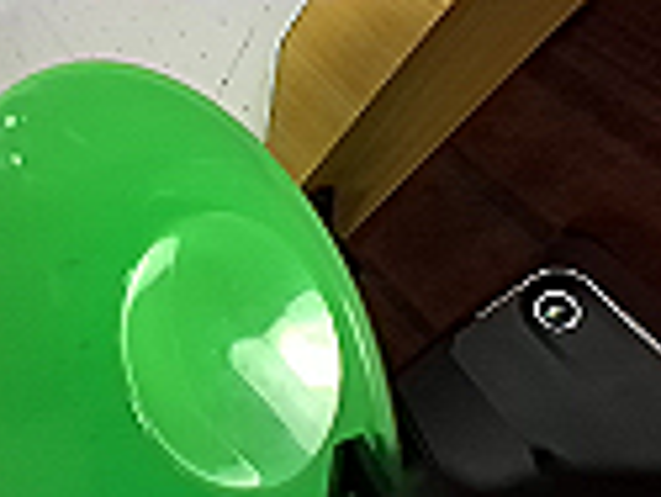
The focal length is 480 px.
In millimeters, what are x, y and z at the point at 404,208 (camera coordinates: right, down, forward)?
(162, -88, 1077)

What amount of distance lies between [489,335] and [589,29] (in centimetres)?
55.7

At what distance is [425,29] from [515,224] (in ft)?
2.664

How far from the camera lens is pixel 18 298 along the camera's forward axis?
178mm

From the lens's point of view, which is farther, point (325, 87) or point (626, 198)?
point (626, 198)

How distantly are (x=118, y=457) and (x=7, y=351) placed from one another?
0.195 ft

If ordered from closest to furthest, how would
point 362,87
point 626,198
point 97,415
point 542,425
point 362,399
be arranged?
1. point 362,399
2. point 97,415
3. point 362,87
4. point 542,425
5. point 626,198

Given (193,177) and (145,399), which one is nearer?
(193,177)

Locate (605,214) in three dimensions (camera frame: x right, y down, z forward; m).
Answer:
(0.476, -0.060, 0.870)

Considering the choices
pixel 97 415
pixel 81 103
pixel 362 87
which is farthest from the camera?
pixel 362 87

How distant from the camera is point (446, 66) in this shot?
25.4cm

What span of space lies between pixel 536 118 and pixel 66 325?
0.910m

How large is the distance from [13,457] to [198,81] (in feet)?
0.802

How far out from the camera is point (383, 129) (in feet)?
0.893

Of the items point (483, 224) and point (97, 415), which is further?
point (483, 224)

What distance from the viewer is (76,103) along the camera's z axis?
0.481 feet

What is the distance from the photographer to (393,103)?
25.2cm

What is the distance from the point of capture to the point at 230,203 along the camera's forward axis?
6.53 inches

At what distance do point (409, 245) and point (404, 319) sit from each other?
17.5cm

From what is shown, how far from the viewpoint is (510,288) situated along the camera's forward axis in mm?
721

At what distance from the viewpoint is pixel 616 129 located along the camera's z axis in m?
0.846

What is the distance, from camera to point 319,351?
163mm

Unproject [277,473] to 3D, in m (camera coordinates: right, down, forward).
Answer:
(-0.019, 0.080, 0.169)
